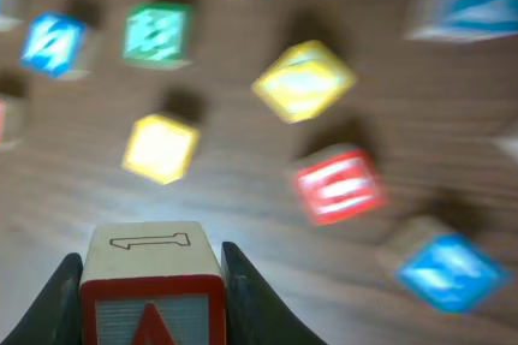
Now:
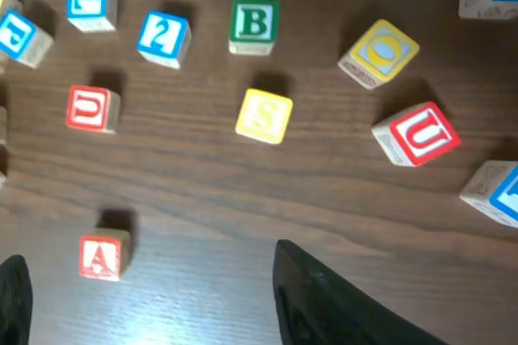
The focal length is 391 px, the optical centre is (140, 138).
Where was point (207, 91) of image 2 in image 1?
[111, 107]
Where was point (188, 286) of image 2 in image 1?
hidden
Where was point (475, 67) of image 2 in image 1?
[420, 101]
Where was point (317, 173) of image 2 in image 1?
[225, 209]
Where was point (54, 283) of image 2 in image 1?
out of view
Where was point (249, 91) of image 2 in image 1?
[140, 121]
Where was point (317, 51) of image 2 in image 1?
[236, 67]
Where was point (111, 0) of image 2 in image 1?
out of view
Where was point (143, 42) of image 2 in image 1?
[28, 54]
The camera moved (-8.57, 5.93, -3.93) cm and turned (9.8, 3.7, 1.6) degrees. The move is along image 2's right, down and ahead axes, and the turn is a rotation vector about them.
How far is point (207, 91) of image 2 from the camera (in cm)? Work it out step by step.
Match in image 1: (111, 107)
Lens distortion: small
Without the rotation = (111, 107) rotated by (-9.8, -3.7, -1.6) degrees = (85, 175)
Disparity in x = 85 − 207 = -122 px
Pixels from centre = 85 − 140 = -55 px
Depth = (focal length × move right − pixels from centre × move ahead) / disparity = (391 × (-8.57) − (-55) × (-3.93)) / (-122) = (-3350.87 − 216.15) / (-122) = -3567.02 / (-122) = 29.2 cm
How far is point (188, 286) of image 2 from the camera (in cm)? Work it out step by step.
Match in image 1: hidden, so can't triangulate
Estimated depth ≈ 29.2 cm
